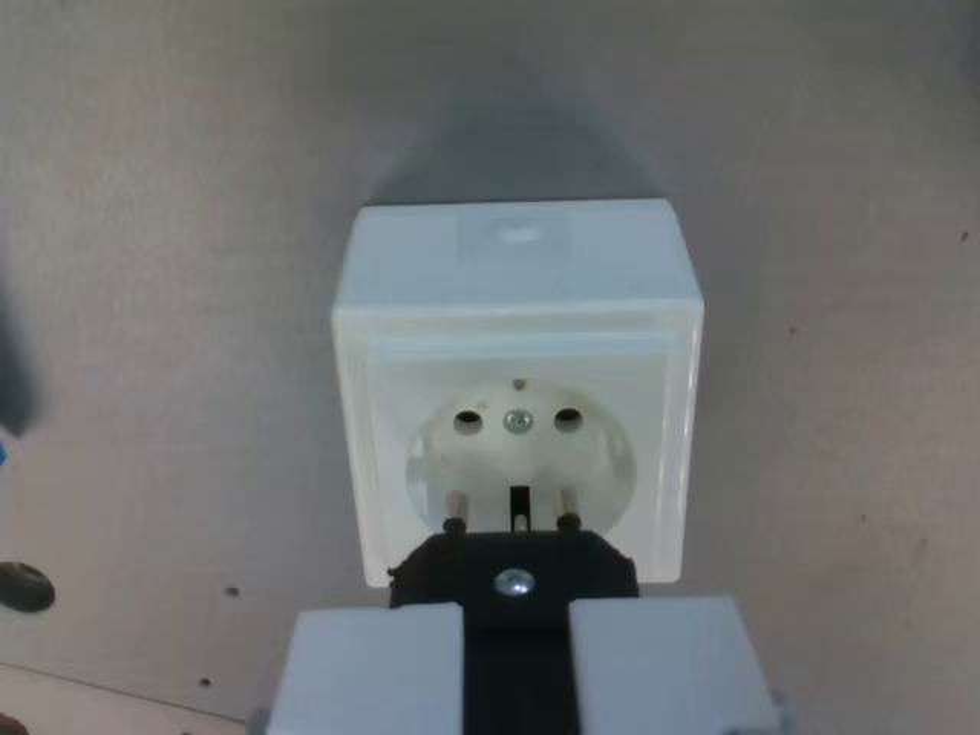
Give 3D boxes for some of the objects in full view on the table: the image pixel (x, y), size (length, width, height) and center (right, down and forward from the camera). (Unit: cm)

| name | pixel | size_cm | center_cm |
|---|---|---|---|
| white power socket | [484, 351] | [6.0, 5.8, 5.0] | [0.5, 0.3, 18.1] |

